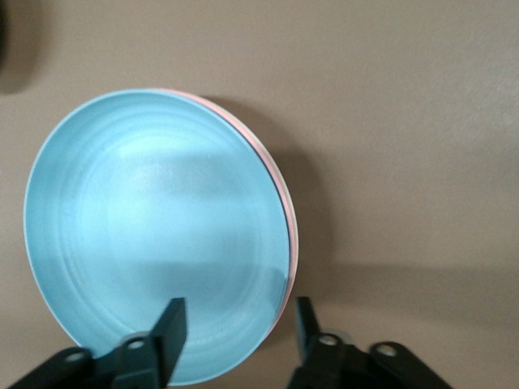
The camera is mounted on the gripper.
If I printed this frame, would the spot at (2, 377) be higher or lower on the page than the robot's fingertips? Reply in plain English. In the frame, the spot at (2, 377) appears lower than the robot's fingertips.
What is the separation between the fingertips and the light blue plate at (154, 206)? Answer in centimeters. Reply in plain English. From the fingertips, the distance to the light blue plate at (154, 206) comes to 10.0 cm.
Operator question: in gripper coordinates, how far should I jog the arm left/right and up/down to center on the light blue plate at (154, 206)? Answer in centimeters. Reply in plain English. To center the light blue plate at (154, 206) on the tool axis, the gripper moves 6.4 cm left and 4.6 cm up.
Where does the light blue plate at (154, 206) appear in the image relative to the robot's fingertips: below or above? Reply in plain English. In the image, the light blue plate at (154, 206) is above the robot's fingertips.
